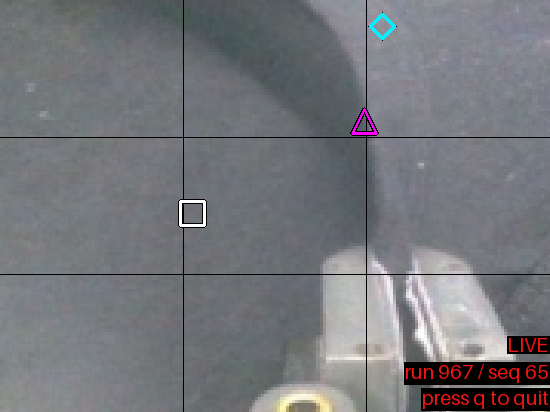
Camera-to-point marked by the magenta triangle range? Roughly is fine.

I'd estimate 16 centimetres.

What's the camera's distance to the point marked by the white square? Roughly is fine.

Roughly 16 centimetres.

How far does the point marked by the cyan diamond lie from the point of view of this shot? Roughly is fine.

About 18 centimetres from the camera.

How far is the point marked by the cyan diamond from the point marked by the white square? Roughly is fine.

About 7 centimetres, straight-line.

